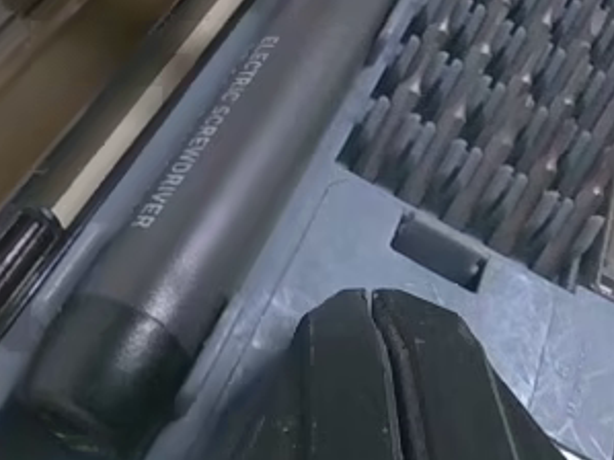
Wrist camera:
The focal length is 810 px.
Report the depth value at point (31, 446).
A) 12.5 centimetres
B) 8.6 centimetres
B

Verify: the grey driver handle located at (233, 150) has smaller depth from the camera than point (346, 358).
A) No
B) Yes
A

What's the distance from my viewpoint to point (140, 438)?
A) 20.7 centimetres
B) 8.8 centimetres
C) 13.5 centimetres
B

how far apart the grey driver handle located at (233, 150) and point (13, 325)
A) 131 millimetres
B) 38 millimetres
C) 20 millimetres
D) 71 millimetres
B

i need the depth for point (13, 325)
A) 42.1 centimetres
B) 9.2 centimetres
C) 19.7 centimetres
B

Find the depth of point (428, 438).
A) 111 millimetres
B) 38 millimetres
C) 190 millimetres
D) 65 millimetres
D

